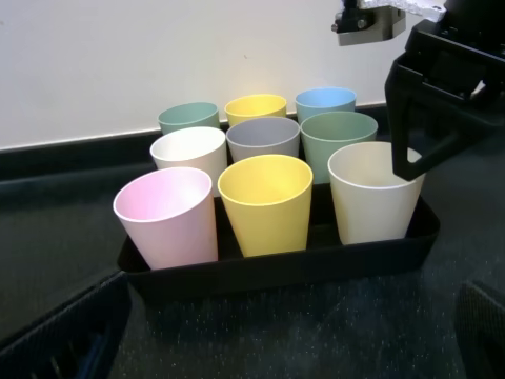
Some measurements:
Prompt: narrower than 0.2 metres, the cream cup?
Response: Yep

Prompt: I want to know how far the cream cup near x=370, y=200 is from the black tray near x=281, y=267. Answer in a sentence.
Response: My estimate is 0.086 metres.

Prompt: What's the depth to the black tray? Answer in a sentence.
Response: I'd say 0.267 metres.

Prompt: What's the depth of the cream cup in this frame? Tell me briefly.
Response: Approximately 0.255 metres.

